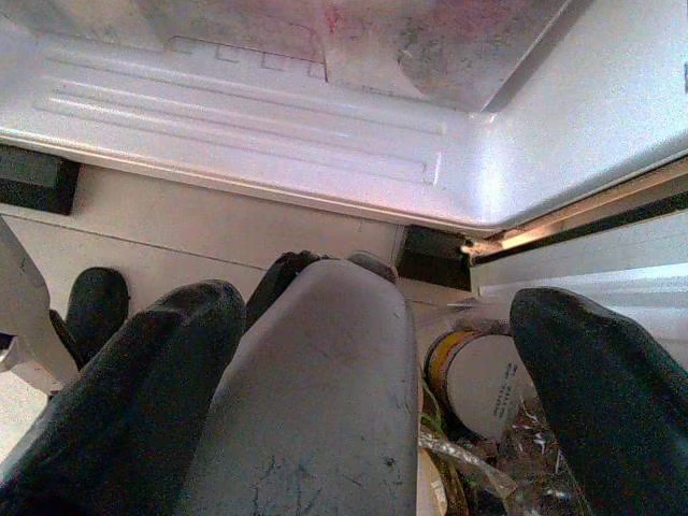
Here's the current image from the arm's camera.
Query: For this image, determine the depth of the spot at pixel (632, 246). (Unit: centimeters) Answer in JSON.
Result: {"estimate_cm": 26.0}
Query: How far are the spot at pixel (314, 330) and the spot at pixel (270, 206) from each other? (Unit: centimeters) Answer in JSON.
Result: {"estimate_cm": 42.3}
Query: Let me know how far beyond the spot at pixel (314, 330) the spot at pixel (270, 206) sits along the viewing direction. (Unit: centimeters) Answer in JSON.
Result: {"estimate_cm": 40.6}
